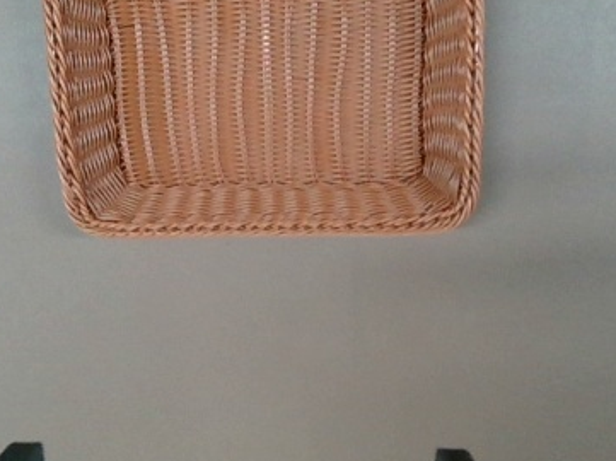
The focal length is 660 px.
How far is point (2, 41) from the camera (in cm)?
59.1
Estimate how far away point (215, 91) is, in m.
0.59
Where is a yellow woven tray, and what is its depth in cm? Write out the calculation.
Position in the image: (261, 77)
Edges: (51, 80), (481, 73)
Size in pixels = √((481 − 51)² + (80 − 73)²) = 430 px
True size ≈ 34.4 cm
Distance = focal length × true size / size in pixels = 660 × 34.4 / 430 = 52.8 cm
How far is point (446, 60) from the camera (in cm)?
54.5
